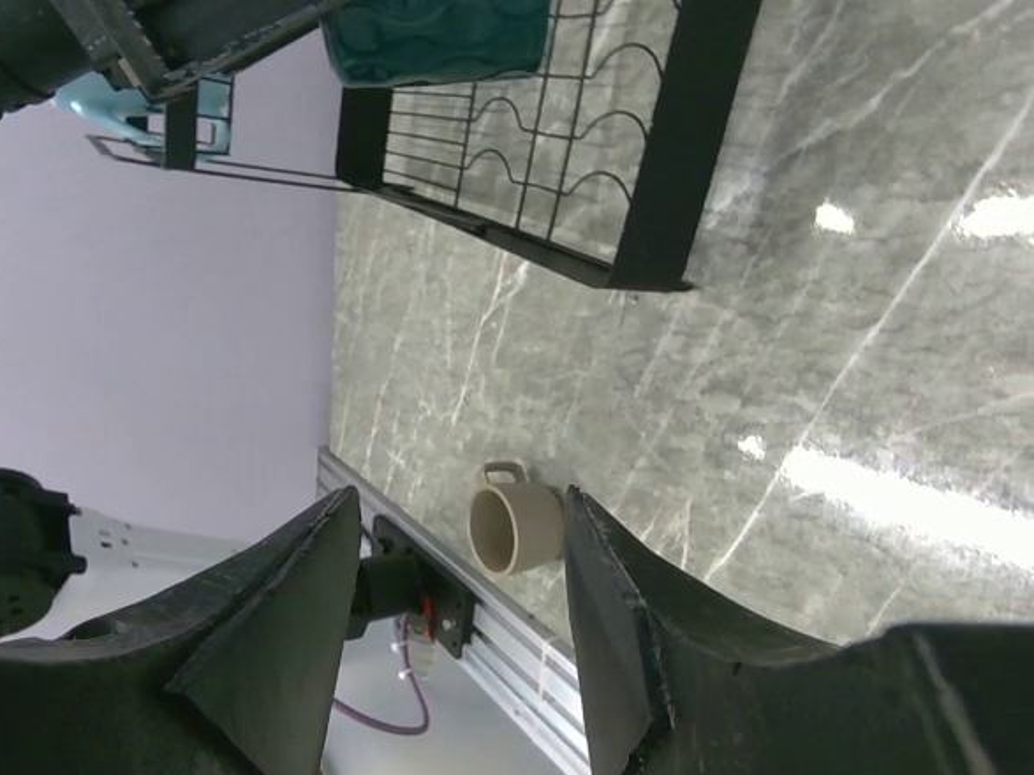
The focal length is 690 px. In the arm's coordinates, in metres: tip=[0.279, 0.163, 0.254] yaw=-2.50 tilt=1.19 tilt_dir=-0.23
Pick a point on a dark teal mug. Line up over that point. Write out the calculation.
Dark teal mug: pixel (383, 43)
Where the gripper would land: (988, 437)
Error right in the picture: about -0.120 m
Error up in the picture: about 0.150 m
Picture right, in the arm's axes = (cos(yaw), sin(yaw)) = (cos(-2.50), sin(-2.50)) = (-0.801, -0.598)
Picture up, in the arm's axes = (-sin(yaw), cos(yaw)) = (0.598, -0.801)
Move = error right * picture right + error up * picture up = -0.120 * (-0.801, -0.598) + 0.150 * (0.598, -0.801) = (0.186, -0.048) m
Target = tip + move = (0.279, 0.163) + (0.186, -0.048) = (0.465, 0.115) m
Length of the move = sqrt(0.186^2 + (-0.048)^2) = 0.192 m
Lined up before moving (within 0.02 m)? 0.192 >= 0.02, so no
